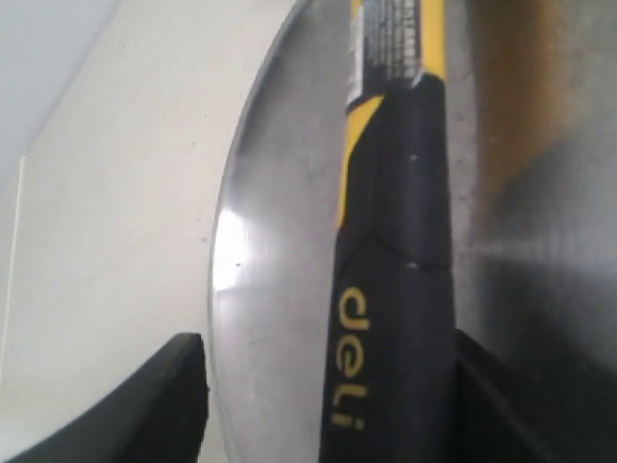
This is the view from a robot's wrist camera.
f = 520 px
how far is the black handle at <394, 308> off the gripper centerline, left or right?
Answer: 13 millimeters right.
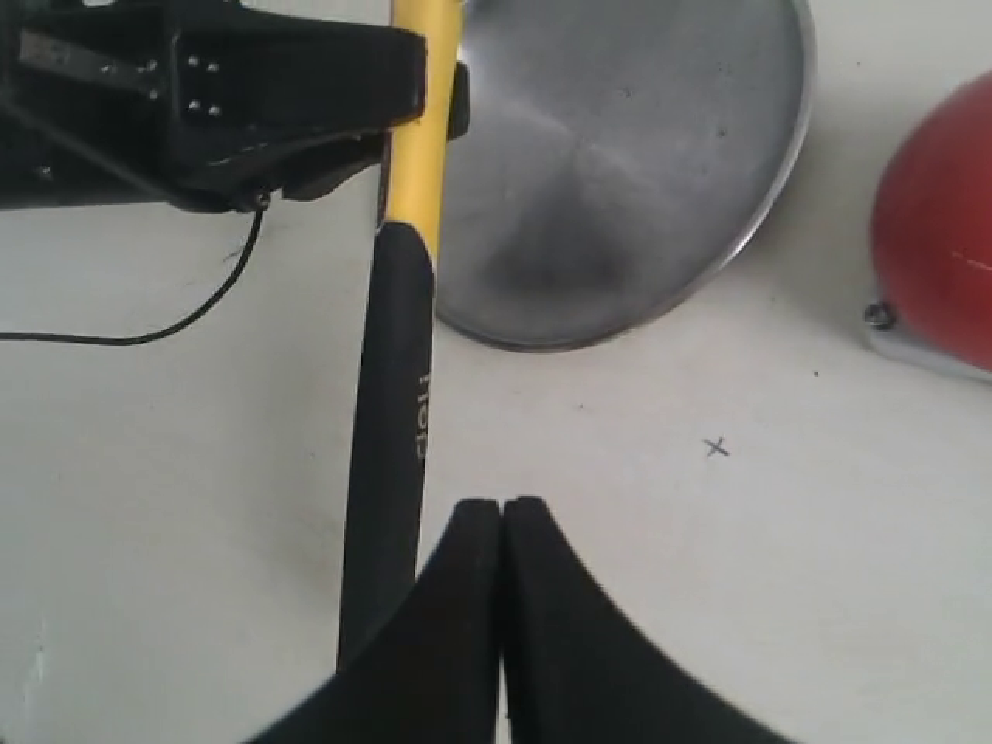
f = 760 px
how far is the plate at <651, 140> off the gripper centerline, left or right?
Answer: 66 millimeters right.
